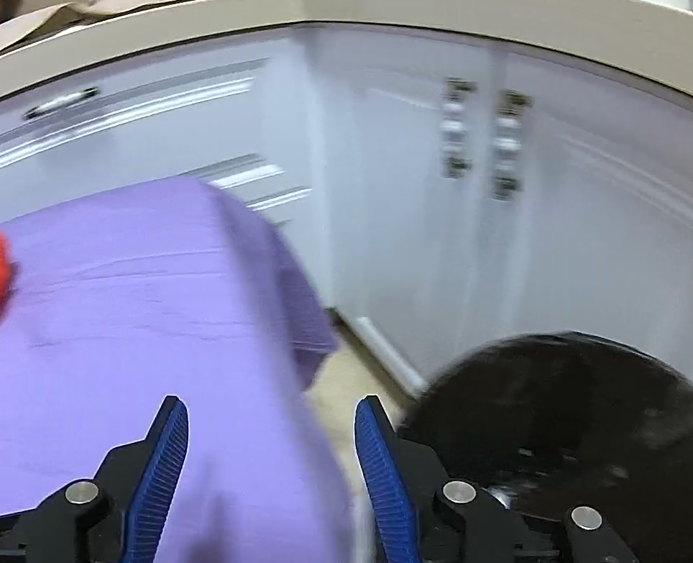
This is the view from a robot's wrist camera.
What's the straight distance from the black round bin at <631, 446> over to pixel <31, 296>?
0.459 meters
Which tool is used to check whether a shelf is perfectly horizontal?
A spirit level
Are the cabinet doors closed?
Yes, they are closed.
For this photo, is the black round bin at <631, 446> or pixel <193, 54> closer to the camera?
the black round bin at <631, 446>
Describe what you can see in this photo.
Two gripper fingers with ridged blue pads point into view over a table covered with a purple cloth. A round black container stands at the lower right, and white cabinets with metal and white handles line the back under a pale countertop. Part of a red object shows at the left edge.
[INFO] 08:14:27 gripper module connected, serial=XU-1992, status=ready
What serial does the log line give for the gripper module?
XU-1992
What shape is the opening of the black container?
Its opening is round.
